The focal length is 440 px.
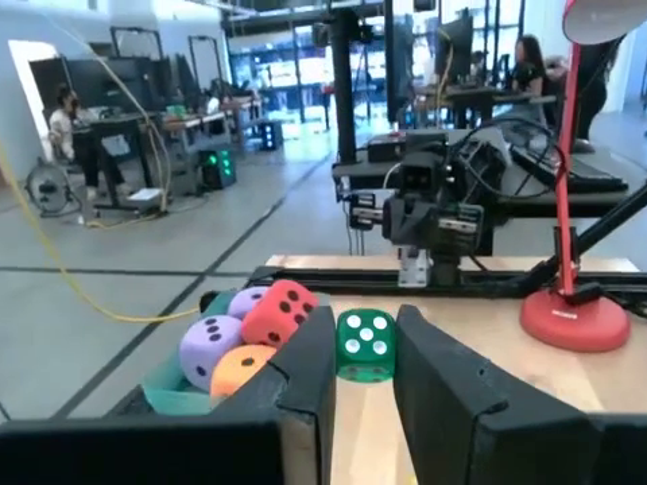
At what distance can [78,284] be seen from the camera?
2.84m

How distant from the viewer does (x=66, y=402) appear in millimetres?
1787

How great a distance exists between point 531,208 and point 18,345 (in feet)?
8.10

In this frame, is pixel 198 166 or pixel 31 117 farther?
pixel 31 117

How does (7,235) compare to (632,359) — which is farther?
(7,235)

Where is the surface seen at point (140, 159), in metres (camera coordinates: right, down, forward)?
(-1.777, -0.806, 4.242)

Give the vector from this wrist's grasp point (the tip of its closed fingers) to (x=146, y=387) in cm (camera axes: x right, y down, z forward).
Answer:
(-22.1, 15.3, 40.7)

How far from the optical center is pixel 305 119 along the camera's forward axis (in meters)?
5.78

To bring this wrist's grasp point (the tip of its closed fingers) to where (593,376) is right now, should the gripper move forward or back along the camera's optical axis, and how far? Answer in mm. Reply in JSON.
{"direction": "forward", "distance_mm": 442}

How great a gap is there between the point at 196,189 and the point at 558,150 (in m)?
4.20

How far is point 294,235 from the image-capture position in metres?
3.32

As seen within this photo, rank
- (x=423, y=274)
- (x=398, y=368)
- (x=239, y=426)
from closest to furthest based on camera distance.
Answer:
(x=239, y=426) → (x=398, y=368) → (x=423, y=274)

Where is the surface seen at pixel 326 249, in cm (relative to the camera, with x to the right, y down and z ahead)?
(2.4, 5.2, 302.2)

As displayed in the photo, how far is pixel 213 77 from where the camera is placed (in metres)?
5.45

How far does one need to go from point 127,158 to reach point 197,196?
0.82m

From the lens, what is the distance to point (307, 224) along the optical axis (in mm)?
3508

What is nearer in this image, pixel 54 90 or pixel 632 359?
pixel 632 359

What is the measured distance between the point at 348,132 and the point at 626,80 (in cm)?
580.0

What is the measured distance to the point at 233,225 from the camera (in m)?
3.64

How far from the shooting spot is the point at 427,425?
77 millimetres

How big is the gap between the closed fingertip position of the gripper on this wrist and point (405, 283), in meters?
0.69

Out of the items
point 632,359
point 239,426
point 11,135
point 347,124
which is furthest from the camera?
point 11,135

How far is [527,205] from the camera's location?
1.02 meters

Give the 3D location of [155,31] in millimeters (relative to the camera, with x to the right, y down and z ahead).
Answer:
(-1951, -2452, 5064)

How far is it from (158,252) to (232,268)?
0.74m

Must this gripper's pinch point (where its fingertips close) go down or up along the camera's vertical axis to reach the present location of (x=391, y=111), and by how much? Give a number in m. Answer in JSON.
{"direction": "up", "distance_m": 0.339}

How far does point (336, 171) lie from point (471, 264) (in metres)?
0.46
